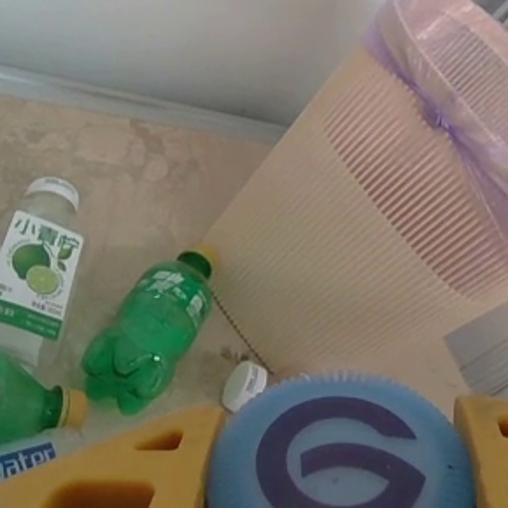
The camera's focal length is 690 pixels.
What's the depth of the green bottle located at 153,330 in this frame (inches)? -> 19.1
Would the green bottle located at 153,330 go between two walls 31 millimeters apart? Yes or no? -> No.
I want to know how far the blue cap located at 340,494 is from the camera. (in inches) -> 3.1
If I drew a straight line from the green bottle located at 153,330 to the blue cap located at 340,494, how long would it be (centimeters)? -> 43.1
